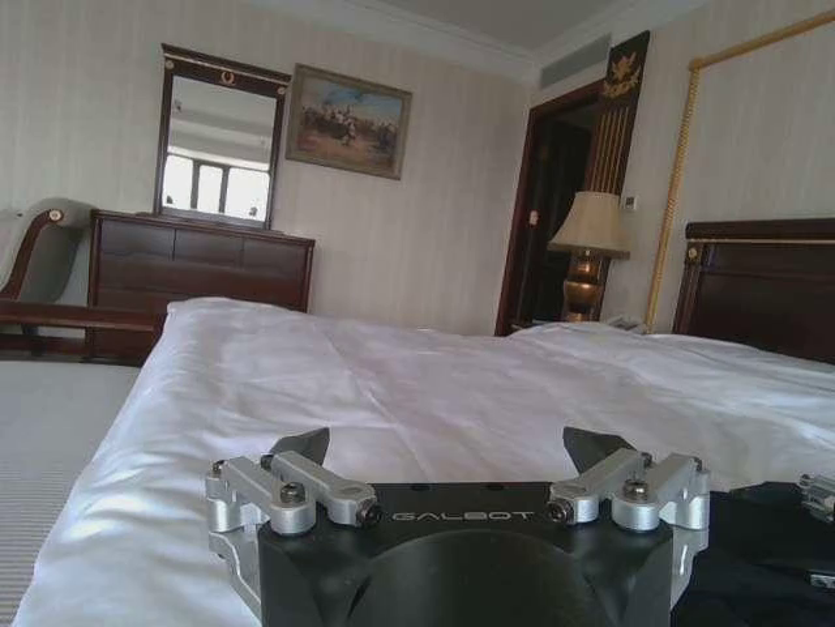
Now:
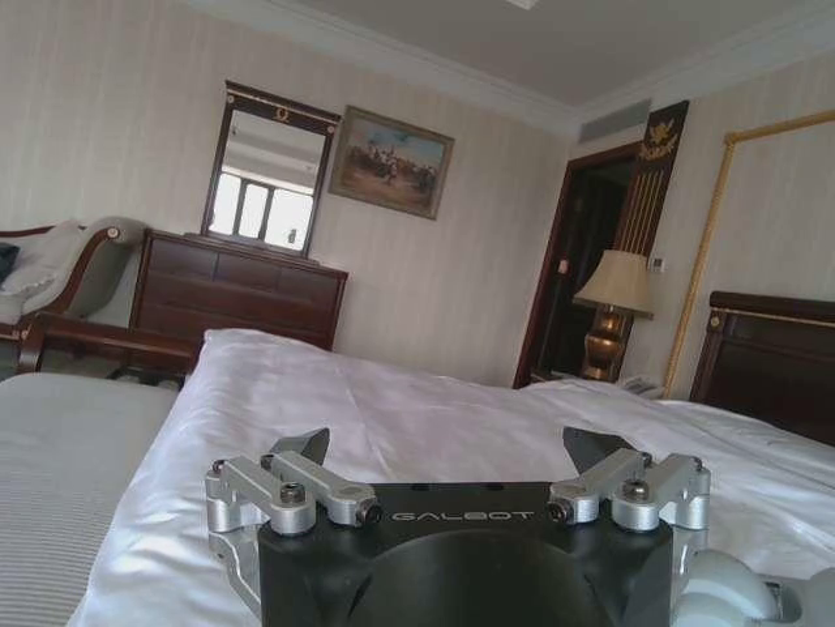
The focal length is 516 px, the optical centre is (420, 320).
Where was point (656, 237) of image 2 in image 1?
[627, 174]
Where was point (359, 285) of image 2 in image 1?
[327, 252]
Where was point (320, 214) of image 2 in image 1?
[279, 183]
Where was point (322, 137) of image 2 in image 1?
[273, 101]
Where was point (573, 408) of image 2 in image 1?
[562, 348]
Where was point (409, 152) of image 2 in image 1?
[365, 110]
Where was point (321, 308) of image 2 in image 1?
[291, 279]
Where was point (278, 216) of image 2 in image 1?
[235, 187]
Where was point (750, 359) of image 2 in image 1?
[730, 286]
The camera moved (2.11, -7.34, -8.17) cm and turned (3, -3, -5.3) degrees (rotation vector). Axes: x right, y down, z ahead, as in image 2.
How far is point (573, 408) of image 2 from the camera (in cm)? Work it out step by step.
In image 1: (562, 348)
Lens distortion: small
With the camera's turn undone = (562, 348) rotated by (-3, 3, 5.3) degrees = (588, 390)
Disparity in y = 390 - 408 = -18 px
Pixels from centre = 390 - 320 = 70 px
Depth = (focal length × move down - pixels from centre × move ahead) / disparity = (516 × (-7.34) - 70 × (-8.17)) / (-18) = (-3787.44 - (-571.9)) / (-18) = -3215.54 / (-18) = 178.6 cm
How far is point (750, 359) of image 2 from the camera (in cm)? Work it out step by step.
In image 1: (730, 286)
Lens distortion: small
With the camera's turn undone = (730, 286) rotated by (-3, 3, 5.3) degrees = (768, 343)
Disparity in x = 768 - 750 = 18 px
Pixels from centre = 768 - 420 = 348 px
Depth = (focal length × move right - pixels from centre × move ahead) / disparity = (516 × 2.11 - 348 × (-8.17)) / 18 = (1088.76 - (-2843.16)) / 18 = 3931.92 / 18 = 218.4 cm
